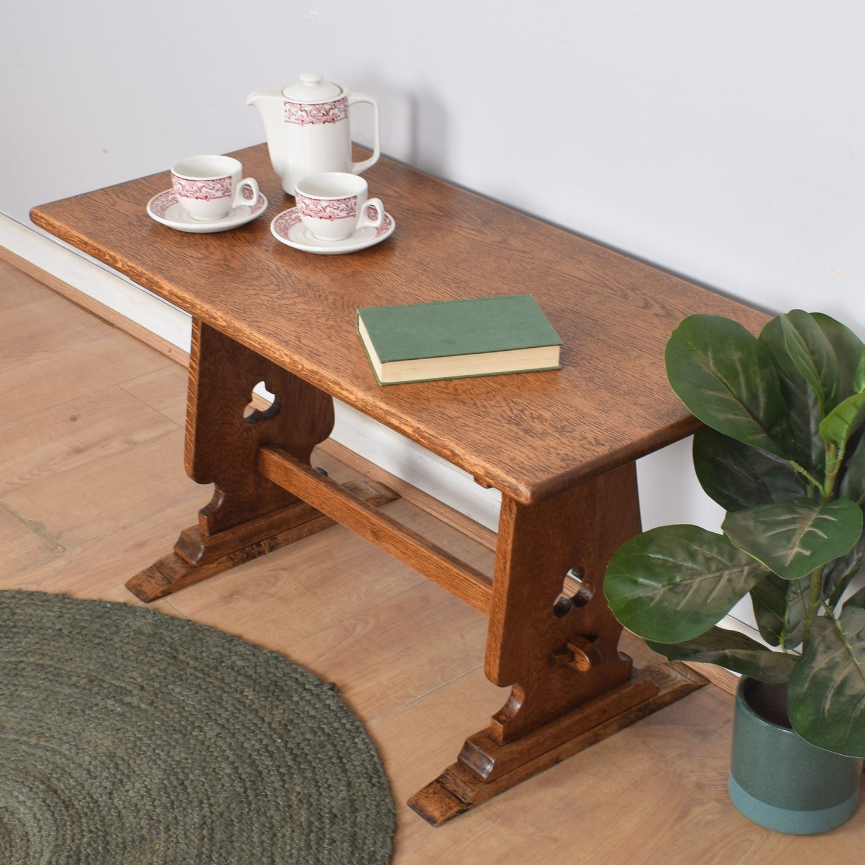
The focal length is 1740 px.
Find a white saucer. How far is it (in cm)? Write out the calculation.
Position in the image: (312, 244)
Edge pixels: (271, 231), (389, 236)
Span in pixels = √((389 − 271)² + (236 − 231)²) = 118 px
True span ≈ 14.0 cm
Distance = focal length × true span / span in pixels = 1740 × 14.0 / 118 = 206.4 cm
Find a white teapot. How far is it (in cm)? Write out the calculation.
Position in the image: (310, 129)
Edge pixels: (246, 99), (378, 157)
Span in pixels = √((378 − 246)² + (157 − 99)²) = 144 px
True span ≈ 17.5 cm
Distance = focal length × true span / span in pixels = 1740 × 17.5 / 144 = 211.5 cm
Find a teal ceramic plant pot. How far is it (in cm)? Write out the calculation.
Position in the image: (786, 769)
Edge pixels: (736, 693), (831, 828)
Span in pixels = √((831 − 736)² + (828 − 693)²) = 165 px
True span ≈ 18.5 cm
Distance = focal length × true span / span in pixels = 1740 × 18.5 / 165 = 195.1 cm
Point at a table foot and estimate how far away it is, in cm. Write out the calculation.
Position in the image: (548, 742)
Edge pixels: (413, 810), (694, 672)
Span in pixels = √((694 − 413)² + (810 − 672)²) = 313 px
True span ≈ 37.1 cm
Distance = focal length × true span / span in pixels = 1740 × 37.1 / 313 = 206.2 cm
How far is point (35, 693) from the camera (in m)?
2.151
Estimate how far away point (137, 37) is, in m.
2.705
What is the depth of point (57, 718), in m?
2.113
